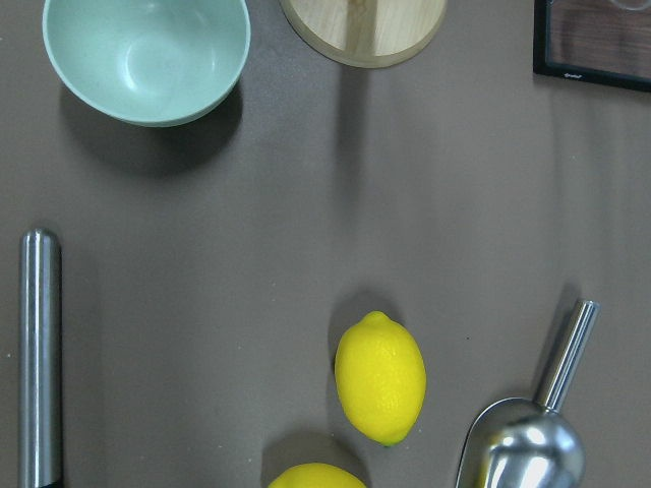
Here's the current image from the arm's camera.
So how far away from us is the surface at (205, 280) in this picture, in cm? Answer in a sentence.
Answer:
The distance from the camera to the surface at (205, 280) is 36.0 centimetres.
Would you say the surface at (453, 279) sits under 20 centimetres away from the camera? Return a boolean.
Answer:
false
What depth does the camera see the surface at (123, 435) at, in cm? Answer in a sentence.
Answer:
From where the picture was taken, the surface at (123, 435) is about 34.0 centimetres away.
